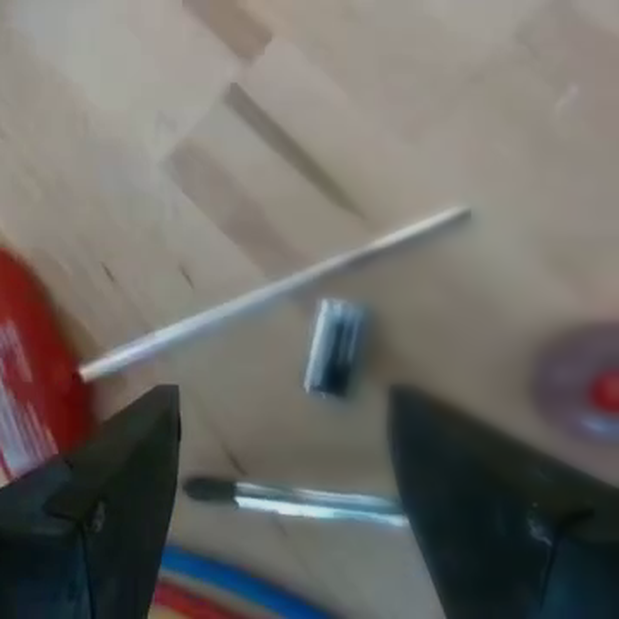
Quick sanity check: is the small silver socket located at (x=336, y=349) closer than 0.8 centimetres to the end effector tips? no
